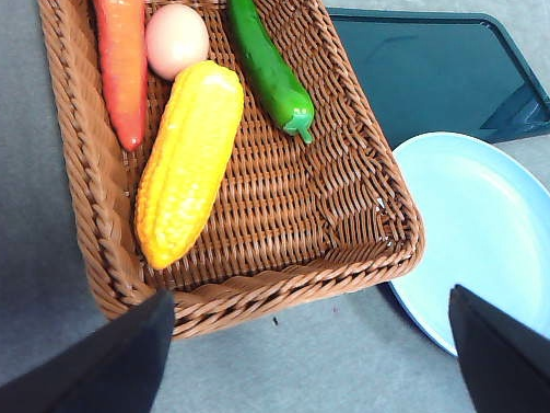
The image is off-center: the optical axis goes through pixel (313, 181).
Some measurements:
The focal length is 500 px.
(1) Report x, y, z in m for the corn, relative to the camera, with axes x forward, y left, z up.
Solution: (0.281, 0.072, 0.006)
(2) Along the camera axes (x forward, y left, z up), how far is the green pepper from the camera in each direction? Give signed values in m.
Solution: (0.354, 0.020, 0.059)
